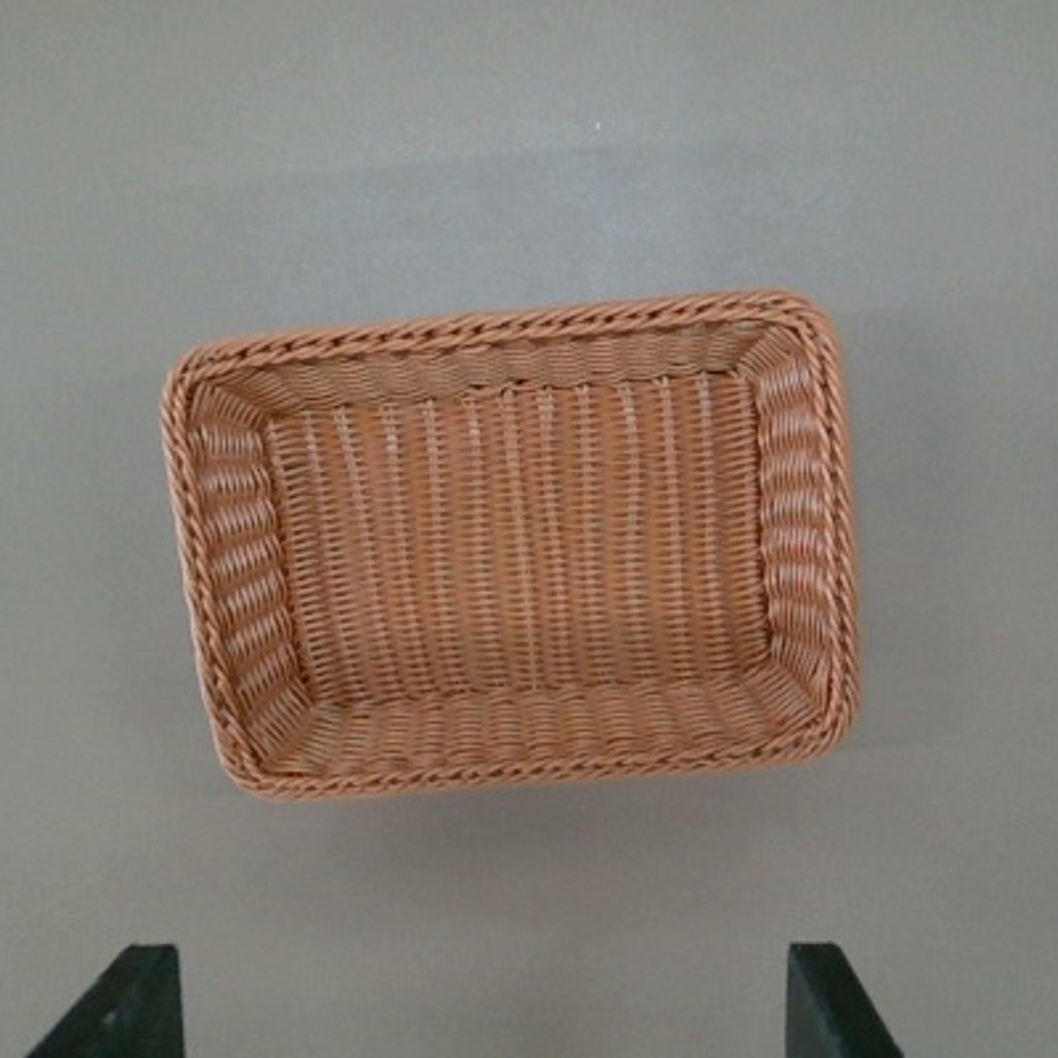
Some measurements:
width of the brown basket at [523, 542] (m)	0.24
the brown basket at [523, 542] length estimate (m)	0.34
